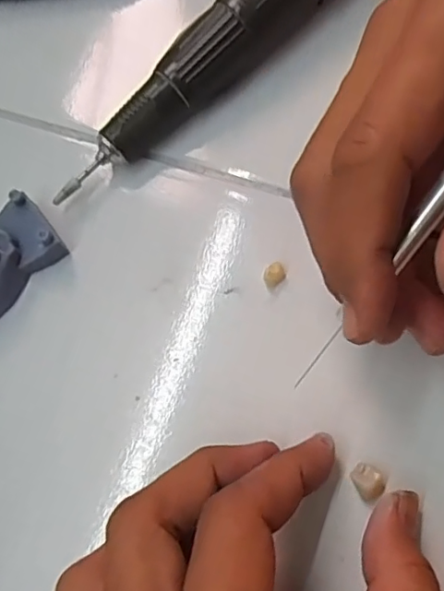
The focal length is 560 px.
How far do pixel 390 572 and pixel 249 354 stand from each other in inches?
3.55

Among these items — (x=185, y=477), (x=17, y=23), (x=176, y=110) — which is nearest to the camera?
(x=185, y=477)

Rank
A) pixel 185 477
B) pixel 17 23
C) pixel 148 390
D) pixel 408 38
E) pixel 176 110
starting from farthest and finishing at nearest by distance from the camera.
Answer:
pixel 17 23
pixel 176 110
pixel 148 390
pixel 185 477
pixel 408 38

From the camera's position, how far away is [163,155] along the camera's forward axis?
0.797ft

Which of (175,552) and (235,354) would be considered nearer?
(175,552)

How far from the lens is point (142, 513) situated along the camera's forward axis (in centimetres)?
16.5

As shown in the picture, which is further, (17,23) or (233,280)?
(17,23)

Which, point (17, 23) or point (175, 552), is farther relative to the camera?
point (17, 23)

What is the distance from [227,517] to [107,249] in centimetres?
12.4

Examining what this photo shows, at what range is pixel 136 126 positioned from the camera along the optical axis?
9.01 inches

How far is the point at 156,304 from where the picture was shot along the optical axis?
0.224m

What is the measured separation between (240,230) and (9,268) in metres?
0.089

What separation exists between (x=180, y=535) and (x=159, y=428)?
0.048 meters

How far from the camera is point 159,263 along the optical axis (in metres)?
0.228

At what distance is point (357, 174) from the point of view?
0.143 meters

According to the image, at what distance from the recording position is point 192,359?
214mm

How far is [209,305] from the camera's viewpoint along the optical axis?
0.722 feet

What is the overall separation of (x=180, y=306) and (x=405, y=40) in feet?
0.397

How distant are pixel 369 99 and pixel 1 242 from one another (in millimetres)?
145

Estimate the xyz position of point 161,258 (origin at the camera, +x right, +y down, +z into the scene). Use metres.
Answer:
(-0.024, -0.014, 0.228)

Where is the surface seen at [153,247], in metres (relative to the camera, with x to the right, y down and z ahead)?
(-0.027, -0.019, 0.232)

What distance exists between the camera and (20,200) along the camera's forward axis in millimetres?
229

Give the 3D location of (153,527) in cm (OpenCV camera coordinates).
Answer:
(-2.0, 6.8, 16.2)
